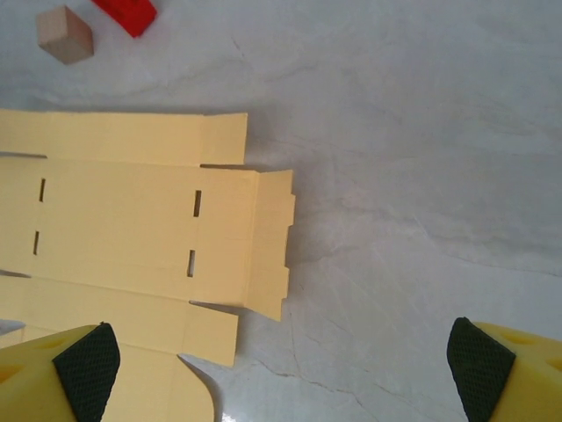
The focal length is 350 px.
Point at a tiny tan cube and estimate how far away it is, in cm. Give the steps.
Location: (65, 35)
Edges: (38, 44), (89, 26)
Apparent size = sqrt((89 - 38)^2 + (44 - 26)^2) = 54 px
Real size ≈ 4.5 cm
Distance from the camera = focal length * real size / apparent size = 350 * 4.5 / 54 = 29.2 cm
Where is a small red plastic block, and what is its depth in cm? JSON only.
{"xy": [135, 15], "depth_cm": 28.4}
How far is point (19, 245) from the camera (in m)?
0.29
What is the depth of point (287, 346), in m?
0.24
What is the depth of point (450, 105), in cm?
23.9
